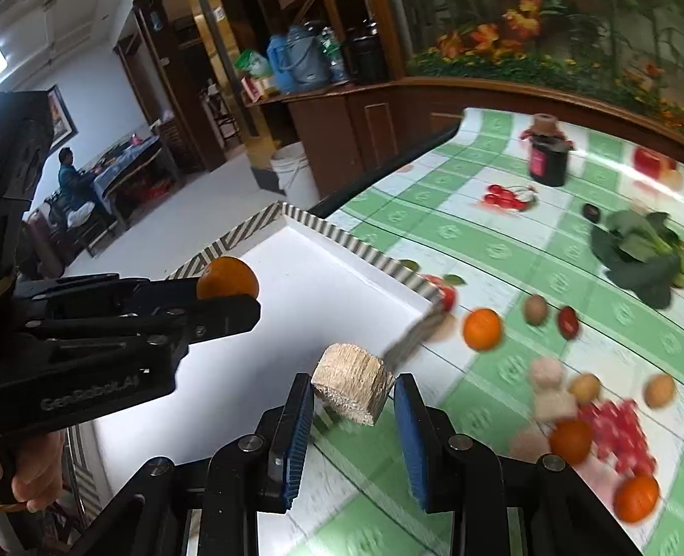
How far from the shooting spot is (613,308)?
0.640ft

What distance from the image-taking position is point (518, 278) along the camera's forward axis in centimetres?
24.8

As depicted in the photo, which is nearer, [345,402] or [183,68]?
[345,402]

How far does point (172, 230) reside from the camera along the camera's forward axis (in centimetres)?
245.0

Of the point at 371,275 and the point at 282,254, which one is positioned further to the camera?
the point at 282,254

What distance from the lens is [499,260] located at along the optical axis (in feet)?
0.881

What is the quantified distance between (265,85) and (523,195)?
1.730 meters

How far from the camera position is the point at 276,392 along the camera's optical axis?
0.222 metres

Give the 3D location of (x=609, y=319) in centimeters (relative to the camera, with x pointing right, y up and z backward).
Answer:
(22.4, -2.9, -19.0)

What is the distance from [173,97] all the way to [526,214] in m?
3.742

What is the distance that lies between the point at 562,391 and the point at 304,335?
20.0cm

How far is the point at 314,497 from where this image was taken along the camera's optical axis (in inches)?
6.39

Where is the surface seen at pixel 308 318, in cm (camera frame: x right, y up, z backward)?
(-2.9, -3.5, -26.7)

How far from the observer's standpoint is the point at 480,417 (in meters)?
0.176

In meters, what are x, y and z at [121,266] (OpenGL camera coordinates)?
(-2.012, 0.154, -2.349)

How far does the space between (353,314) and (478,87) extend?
1126mm

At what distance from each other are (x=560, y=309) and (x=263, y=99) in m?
1.907

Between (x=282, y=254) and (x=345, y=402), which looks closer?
(x=345, y=402)

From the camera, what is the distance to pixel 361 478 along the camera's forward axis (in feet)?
0.547

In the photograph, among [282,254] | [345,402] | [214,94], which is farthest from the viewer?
[214,94]

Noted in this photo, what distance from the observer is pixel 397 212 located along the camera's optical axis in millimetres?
363

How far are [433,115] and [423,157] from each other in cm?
92.1

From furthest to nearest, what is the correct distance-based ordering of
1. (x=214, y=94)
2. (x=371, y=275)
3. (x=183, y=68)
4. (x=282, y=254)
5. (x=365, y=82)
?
1. (x=214, y=94)
2. (x=183, y=68)
3. (x=365, y=82)
4. (x=282, y=254)
5. (x=371, y=275)
